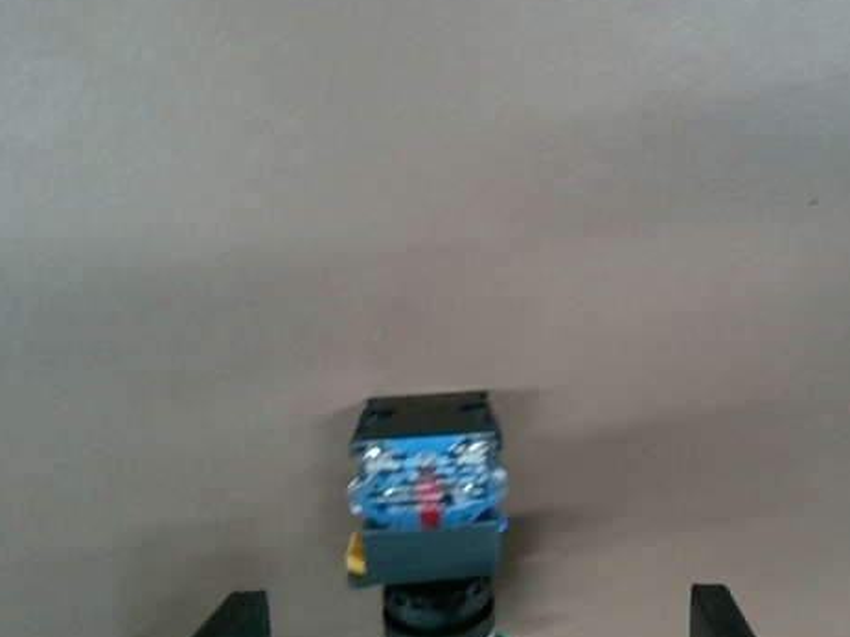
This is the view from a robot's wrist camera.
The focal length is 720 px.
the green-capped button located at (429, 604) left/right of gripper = Left.
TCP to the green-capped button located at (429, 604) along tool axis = 0.4 in.
